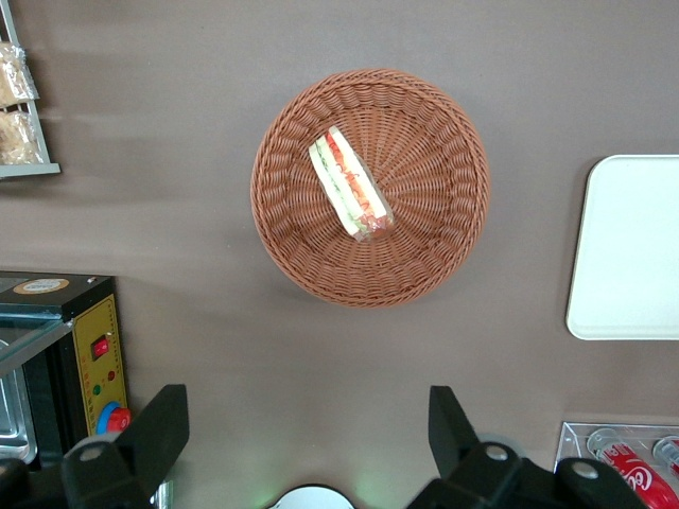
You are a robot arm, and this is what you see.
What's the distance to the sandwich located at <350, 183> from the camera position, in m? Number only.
0.462
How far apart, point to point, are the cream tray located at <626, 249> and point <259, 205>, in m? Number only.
0.509
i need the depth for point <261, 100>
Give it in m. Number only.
0.531
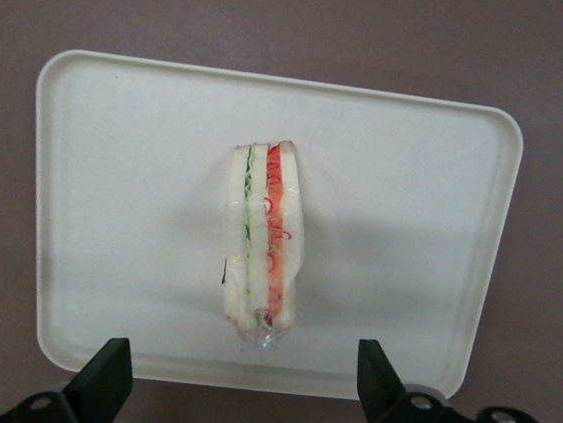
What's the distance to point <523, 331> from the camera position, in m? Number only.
0.347
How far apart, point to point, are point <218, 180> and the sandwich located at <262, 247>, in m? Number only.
0.095
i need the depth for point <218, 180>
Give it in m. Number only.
0.313
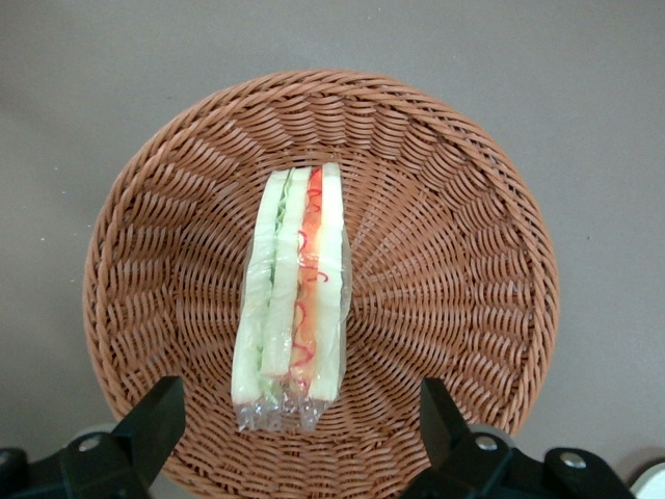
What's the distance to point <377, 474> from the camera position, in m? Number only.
0.281
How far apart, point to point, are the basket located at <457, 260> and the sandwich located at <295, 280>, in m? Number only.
0.135
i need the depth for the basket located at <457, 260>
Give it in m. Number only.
0.286
